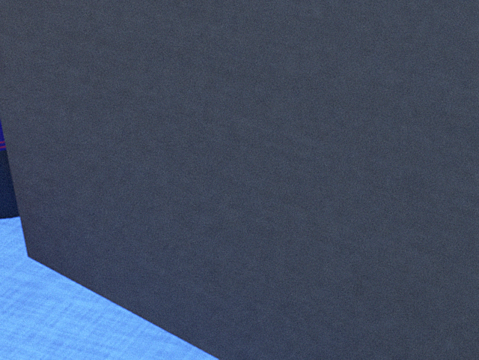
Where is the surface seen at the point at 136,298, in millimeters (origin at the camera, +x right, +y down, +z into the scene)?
(-44, 51, 345)

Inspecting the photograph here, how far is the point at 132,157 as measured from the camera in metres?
0.308

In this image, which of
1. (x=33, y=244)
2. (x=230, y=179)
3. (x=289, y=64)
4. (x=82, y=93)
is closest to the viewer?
(x=289, y=64)

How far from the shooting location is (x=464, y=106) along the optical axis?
20.5 centimetres

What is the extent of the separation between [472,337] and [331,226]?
5.4 cm

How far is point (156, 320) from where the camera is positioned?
0.341 m

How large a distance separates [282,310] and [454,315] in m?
0.069

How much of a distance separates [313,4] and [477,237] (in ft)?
0.257

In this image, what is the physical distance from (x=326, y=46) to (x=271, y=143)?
4.2 cm

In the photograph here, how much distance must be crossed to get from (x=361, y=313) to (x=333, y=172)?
0.049 metres

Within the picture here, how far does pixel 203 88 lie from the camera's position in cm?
26.7

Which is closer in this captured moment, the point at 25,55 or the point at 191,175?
the point at 191,175

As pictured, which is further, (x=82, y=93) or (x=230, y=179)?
(x=82, y=93)

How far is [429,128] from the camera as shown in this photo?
215mm

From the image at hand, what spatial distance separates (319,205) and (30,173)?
16.5 cm

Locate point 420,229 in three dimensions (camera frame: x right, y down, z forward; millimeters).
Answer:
(52, 14, 230)

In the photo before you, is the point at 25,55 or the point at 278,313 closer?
the point at 278,313

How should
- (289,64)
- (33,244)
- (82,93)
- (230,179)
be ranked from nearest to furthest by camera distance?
(289,64), (230,179), (82,93), (33,244)

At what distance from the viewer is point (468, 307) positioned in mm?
229

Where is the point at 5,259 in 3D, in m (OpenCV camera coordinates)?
(-0.115, 0.039, 0.395)

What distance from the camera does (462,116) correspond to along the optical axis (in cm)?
20.7

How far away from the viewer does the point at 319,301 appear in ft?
0.883

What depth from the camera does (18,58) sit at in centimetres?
33.4
